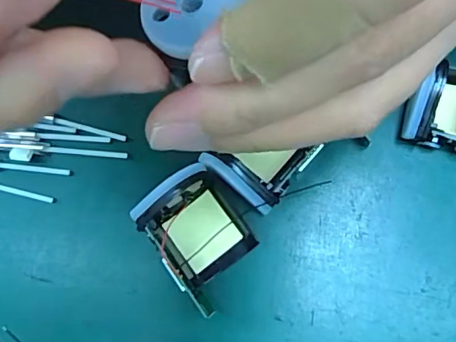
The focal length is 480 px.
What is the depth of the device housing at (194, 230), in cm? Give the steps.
Opposite edges: (135, 206), (210, 316)
Physical size ≈ 5.5 cm
Size in pixels = √((210 − 135)² + (316 − 206)²) = 133 px
Depth = focal length × physical size / size in pixels = 480 × 5.5 / 133 = 19.8 cm
